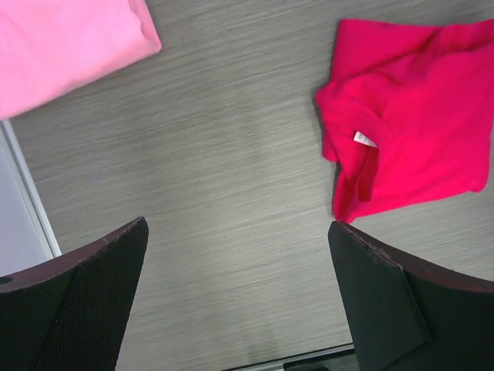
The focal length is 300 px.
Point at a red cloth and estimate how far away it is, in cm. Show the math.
Location: (411, 86)
Endpoints: (404, 25), (404, 205)
Size in the image = 205 - 25 = 180 px
Real size ≈ 22.8 cm
Distance = focal length * real size / size in the image = 300 * 22.8 / 180 = 38.0 cm
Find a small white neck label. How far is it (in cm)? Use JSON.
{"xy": [360, 138], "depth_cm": 38.5}
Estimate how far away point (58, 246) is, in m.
0.451
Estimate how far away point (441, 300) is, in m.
0.068
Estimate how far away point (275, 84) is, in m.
0.403
